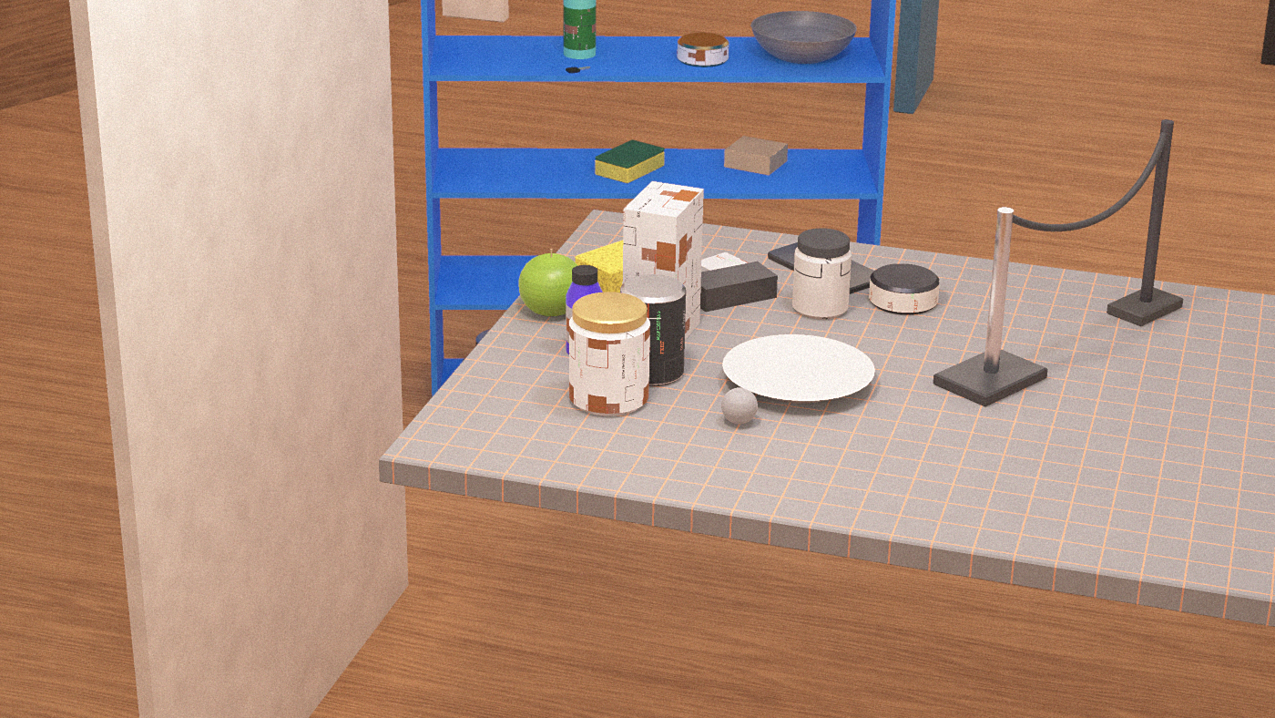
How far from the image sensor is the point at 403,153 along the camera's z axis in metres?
5.073

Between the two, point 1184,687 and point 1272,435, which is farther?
point 1184,687

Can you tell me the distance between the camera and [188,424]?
2.607 m

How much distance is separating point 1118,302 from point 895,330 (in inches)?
11.19

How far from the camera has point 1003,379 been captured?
2552 mm

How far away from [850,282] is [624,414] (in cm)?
45.2

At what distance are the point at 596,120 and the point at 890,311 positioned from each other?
103.37 inches

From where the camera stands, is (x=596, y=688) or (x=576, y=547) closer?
(x=596, y=688)

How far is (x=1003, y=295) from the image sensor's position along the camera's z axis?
8.283 ft

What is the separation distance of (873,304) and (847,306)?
42mm

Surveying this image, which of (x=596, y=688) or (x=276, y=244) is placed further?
(x=596, y=688)

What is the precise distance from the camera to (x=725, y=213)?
4775mm

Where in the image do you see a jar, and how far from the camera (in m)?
[821,273], 2.696 m

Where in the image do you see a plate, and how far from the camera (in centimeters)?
(798,368), 259.5 centimeters

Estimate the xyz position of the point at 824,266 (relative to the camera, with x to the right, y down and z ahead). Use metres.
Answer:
(0.224, -0.110, 2.692)

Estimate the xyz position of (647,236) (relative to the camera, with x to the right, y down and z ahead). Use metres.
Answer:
(0.011, -0.140, 2.582)

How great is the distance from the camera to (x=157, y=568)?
2579 mm

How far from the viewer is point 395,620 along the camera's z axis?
3.315 meters

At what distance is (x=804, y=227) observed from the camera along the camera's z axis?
15.463 ft
